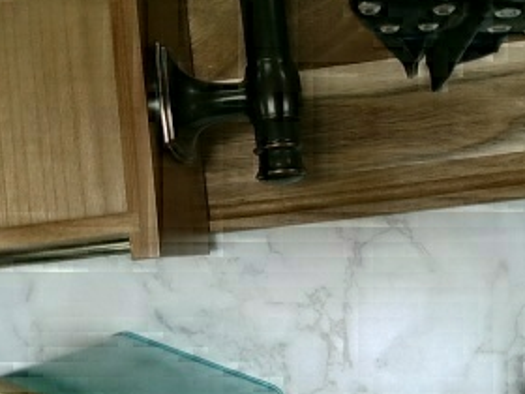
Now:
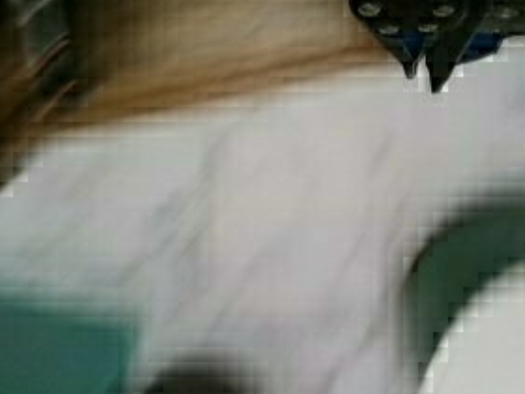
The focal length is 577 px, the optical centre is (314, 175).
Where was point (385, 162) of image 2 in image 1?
[506, 270]
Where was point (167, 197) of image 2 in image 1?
[316, 289]
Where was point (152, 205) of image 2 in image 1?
[303, 295]
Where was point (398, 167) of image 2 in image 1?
[517, 276]
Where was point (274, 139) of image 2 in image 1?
[411, 244]
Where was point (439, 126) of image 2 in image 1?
out of view
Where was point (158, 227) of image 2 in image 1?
[305, 316]
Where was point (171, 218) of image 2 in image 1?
[317, 308]
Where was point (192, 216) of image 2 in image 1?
[335, 308]
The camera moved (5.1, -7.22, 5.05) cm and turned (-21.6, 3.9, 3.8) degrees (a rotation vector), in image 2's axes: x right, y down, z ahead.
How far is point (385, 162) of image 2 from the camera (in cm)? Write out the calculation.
Match in image 1: (506, 270)
Lens distortion: small
With the camera's turn undone = (506, 270) rotated by (21.6, -3.9, -3.8) degrees = (464, 38)
Parallax in y = 38 - 162 = -124 px
Pixels from centre = 38 - 175 = -137 px
Depth = (focal length * move down - pixels from centre * move ahead) / parallax = (577 * (-7.22) - (-137) * 5.05) / (-124) = (-4165.94 - (-691.85)) / (-124) = -3474.09 / (-124) = 28.0 cm
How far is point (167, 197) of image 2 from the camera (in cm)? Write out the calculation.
Match in image 1: (316, 289)
Lens distortion: small
With the camera's turn undone = (316, 289) rotated by (21.6, -3.9, -3.8) degrees = (277, 70)
Parallax in y = 70 - 197 = -127 px
Pixels from centre = 70 - 175 = -105 px
Depth = (focal length * move down - pixels from centre * move ahead) / parallax = (577 * (-7.22) - (-105) * 5.05) / (-127) = (-4165.94 - (-530.25)) / (-127) = -3635.69 / (-127) = 28.6 cm
